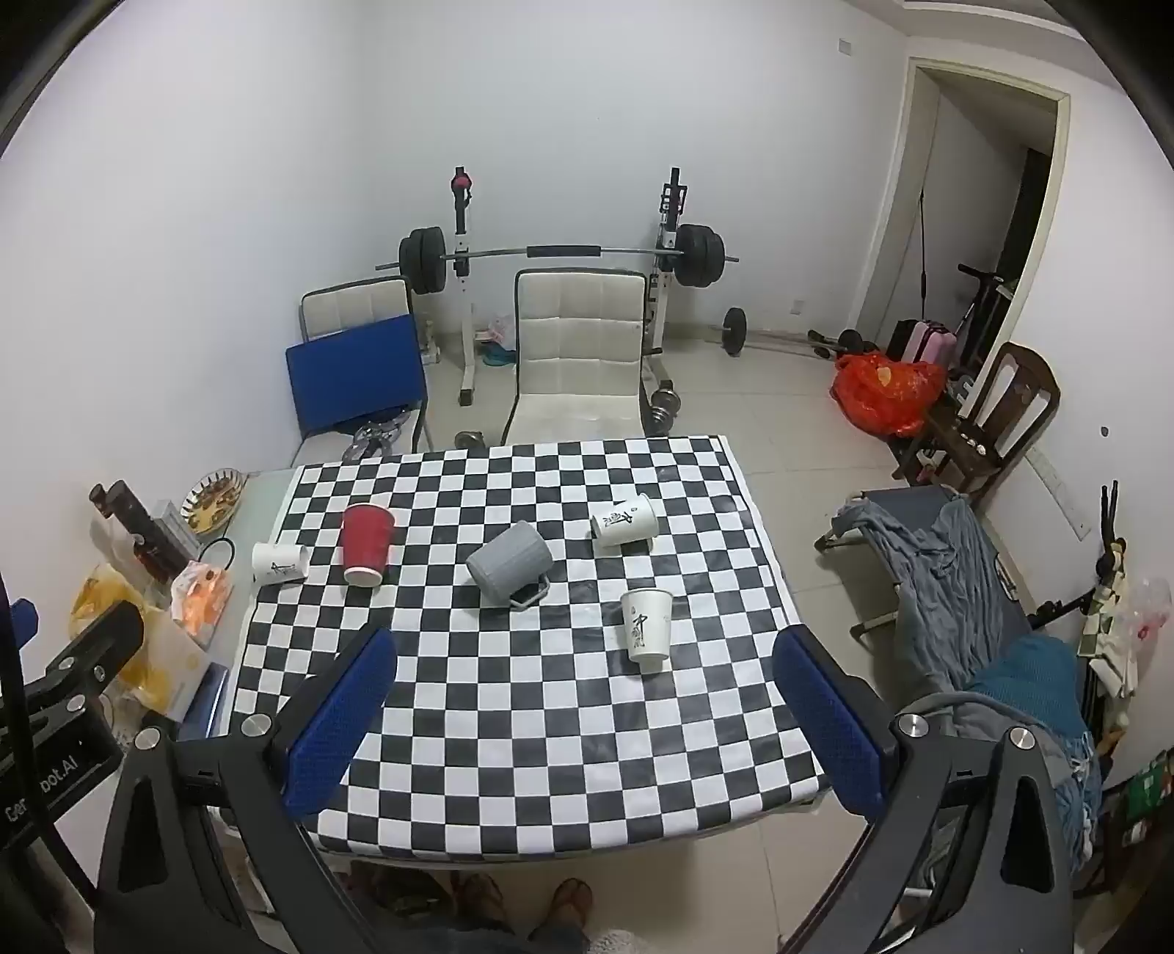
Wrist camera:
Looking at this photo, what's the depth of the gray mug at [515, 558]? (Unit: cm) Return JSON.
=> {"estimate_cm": 61.8}
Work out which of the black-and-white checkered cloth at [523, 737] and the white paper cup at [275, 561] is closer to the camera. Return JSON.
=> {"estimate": "black-and-white checkered cloth"}
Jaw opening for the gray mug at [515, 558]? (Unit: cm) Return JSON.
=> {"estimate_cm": 11.2}
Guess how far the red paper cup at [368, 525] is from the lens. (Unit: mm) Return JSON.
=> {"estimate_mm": 647}
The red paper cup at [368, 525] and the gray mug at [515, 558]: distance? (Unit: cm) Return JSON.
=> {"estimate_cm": 24.5}
